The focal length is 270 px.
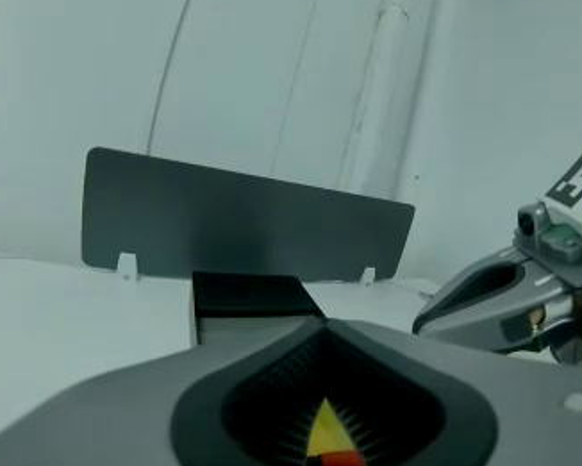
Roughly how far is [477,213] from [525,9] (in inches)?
31.19

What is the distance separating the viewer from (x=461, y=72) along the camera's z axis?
0.789 meters

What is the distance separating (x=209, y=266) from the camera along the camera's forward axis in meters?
0.583

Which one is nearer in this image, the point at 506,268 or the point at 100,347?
the point at 506,268

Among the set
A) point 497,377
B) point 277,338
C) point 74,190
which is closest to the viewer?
point 497,377

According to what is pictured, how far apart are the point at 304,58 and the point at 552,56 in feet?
2.680

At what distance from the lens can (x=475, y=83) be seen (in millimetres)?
753

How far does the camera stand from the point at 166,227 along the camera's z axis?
1.702 ft

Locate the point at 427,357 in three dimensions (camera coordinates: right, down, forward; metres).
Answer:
(0.040, 0.039, 0.073)

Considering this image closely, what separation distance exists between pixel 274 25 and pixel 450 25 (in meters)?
0.614

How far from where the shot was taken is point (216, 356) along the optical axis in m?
0.080

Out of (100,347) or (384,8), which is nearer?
(100,347)

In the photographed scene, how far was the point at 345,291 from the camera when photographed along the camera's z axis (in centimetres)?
70.3

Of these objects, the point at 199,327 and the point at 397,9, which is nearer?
the point at 199,327

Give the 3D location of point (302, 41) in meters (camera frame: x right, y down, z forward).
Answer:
(0.020, -0.490, 0.586)

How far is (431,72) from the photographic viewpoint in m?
0.690

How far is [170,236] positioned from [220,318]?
0.724 ft

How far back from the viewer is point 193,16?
48.2 cm

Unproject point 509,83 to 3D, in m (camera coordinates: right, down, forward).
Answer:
(0.741, -0.488, 0.645)

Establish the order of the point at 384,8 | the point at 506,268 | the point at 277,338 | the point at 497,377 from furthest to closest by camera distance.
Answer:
the point at 384,8, the point at 506,268, the point at 277,338, the point at 497,377

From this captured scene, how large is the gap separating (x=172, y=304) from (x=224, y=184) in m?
0.249

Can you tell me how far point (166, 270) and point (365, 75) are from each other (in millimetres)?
725

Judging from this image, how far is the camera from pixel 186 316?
1.561 ft
